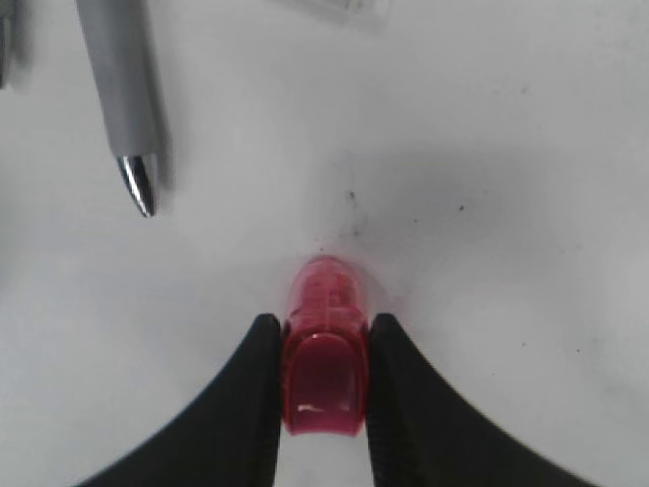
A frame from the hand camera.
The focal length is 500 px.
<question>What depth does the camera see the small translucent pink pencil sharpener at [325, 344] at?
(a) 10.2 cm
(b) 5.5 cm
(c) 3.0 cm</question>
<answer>(a)</answer>
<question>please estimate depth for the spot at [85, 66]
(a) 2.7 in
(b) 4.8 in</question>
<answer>(b)</answer>
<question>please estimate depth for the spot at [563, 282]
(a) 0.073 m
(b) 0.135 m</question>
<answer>(b)</answer>
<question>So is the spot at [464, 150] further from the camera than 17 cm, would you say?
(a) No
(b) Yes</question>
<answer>(a)</answer>
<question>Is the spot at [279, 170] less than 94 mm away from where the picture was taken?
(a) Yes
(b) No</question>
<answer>(b)</answer>
